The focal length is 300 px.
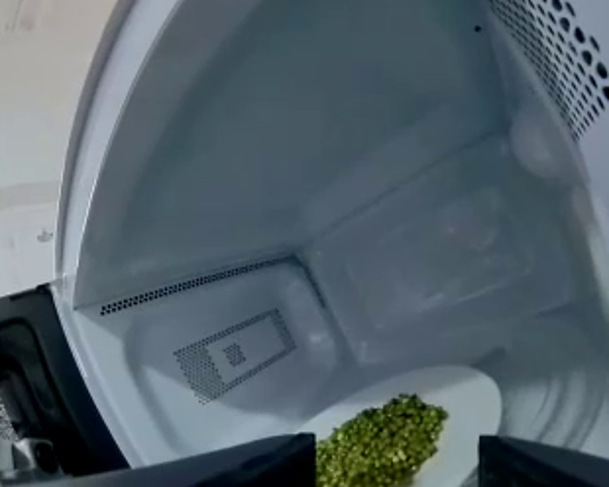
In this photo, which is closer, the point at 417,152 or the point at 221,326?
the point at 417,152

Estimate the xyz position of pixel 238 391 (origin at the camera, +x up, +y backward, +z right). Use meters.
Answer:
(-0.143, -0.278, -0.071)

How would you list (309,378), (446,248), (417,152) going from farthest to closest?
1. (309,378)
2. (446,248)
3. (417,152)

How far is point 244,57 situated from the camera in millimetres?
85

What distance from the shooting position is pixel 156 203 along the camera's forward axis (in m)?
0.14

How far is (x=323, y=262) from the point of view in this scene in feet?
1.24

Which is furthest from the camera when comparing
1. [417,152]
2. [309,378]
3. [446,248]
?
[309,378]

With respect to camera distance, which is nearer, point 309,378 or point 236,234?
point 236,234

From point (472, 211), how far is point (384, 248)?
4.20 inches

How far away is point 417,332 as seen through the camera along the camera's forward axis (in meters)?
0.31

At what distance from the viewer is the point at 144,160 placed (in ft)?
0.36

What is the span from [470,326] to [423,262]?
86 millimetres

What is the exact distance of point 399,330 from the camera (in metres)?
0.32

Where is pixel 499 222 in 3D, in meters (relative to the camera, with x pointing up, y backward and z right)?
(0.024, -0.234, 0.177)

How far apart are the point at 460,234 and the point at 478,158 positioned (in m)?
0.08

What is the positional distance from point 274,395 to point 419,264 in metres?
0.21

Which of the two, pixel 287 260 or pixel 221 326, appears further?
pixel 287 260

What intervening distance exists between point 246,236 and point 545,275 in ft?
0.90

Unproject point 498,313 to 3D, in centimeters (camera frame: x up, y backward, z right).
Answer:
(-6.6, -24.1, 18.6)

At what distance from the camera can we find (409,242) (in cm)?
30.1

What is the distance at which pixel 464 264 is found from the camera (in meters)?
0.26

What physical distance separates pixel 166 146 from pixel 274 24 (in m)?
0.06

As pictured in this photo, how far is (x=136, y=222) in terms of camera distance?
150 millimetres
